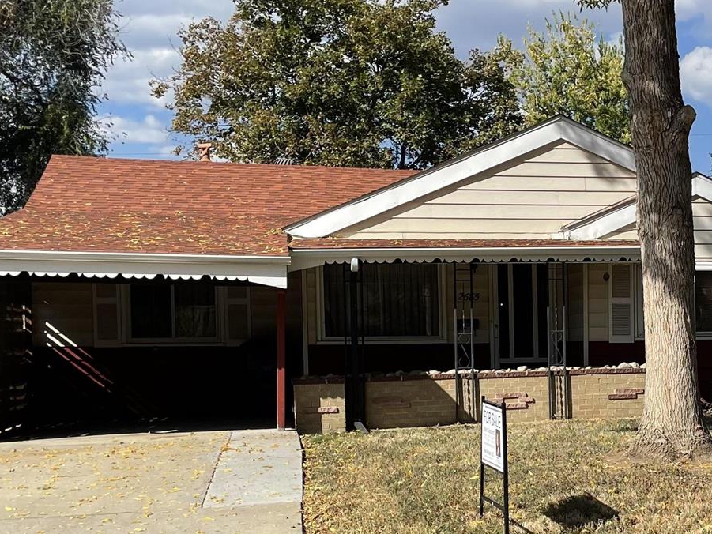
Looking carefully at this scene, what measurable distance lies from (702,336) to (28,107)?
18576 mm

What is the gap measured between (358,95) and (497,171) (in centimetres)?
1684

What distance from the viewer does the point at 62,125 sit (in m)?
25.3

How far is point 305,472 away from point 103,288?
775 cm

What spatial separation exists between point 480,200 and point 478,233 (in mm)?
556

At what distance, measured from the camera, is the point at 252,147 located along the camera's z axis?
3167 cm

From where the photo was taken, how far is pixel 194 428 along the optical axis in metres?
14.4

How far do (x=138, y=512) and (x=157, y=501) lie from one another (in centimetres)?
43

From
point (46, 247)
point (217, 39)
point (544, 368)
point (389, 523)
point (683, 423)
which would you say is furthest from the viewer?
point (217, 39)

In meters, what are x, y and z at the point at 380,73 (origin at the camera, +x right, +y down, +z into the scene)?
(0.86, -6.52, 31.73)

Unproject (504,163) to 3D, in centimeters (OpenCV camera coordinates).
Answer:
(246, -172, 1532)

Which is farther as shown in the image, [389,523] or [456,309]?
[456,309]

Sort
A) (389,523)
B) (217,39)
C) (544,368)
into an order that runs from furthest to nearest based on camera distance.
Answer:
(217,39)
(544,368)
(389,523)

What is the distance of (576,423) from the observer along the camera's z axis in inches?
526

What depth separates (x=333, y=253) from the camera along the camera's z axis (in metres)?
13.7

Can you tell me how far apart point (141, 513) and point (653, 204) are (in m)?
5.93

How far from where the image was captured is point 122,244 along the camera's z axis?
1292 centimetres

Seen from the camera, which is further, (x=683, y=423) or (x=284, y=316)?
(x=284, y=316)

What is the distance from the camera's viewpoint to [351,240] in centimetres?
1449

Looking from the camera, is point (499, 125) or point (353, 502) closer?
point (353, 502)

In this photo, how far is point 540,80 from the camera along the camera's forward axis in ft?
134

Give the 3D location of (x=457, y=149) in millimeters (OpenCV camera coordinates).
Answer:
(3626, -4144, 32898)

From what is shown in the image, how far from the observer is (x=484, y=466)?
25.8 feet
